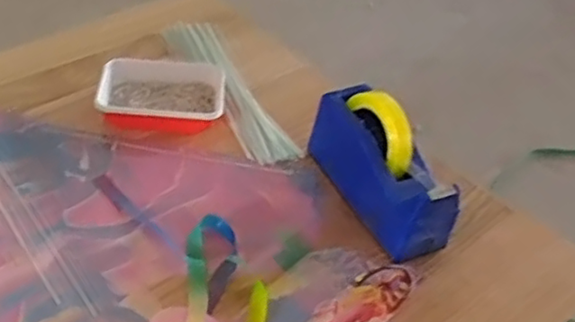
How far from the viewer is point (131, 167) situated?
781 millimetres

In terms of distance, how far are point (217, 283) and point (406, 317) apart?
0.20 meters

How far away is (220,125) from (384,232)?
0.888 ft

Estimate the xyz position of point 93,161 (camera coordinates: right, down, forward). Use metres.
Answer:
(-0.246, 0.000, 0.780)

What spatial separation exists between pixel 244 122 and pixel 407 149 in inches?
9.28

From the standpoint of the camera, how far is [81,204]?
28.63 inches

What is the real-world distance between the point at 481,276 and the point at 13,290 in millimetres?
489

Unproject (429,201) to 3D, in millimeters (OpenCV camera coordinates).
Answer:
(142, 44, 696)

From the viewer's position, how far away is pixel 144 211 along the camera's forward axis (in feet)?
2.42

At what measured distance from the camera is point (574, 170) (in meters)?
1.53

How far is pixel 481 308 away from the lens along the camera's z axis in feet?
2.33

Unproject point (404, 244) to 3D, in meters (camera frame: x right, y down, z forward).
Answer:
(0.122, 0.092, 0.717)

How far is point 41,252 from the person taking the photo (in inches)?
25.75

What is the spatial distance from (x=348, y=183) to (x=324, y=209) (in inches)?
1.60

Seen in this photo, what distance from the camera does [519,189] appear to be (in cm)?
154.5

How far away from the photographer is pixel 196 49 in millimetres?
981

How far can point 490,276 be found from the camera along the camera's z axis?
0.71m
